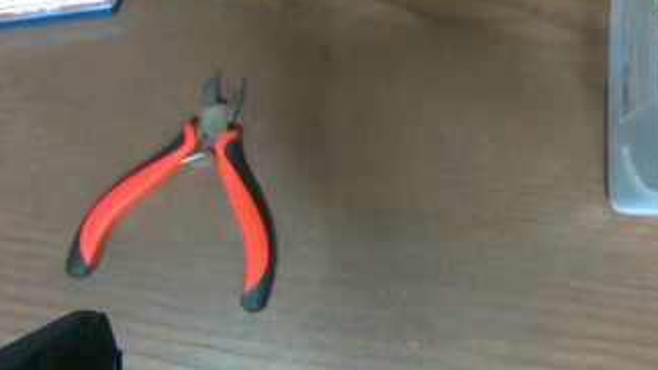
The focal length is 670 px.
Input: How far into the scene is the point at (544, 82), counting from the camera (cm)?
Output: About 32.7 centimetres from the camera.
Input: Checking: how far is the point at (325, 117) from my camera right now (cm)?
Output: It's roughly 32.8 centimetres from the lens.
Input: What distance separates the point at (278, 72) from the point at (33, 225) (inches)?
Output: About 5.0 inches, straight-line.
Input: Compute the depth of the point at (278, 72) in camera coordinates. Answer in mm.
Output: 331 millimetres, roughly.
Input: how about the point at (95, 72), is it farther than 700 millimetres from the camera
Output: no
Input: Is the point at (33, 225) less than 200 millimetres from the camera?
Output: no
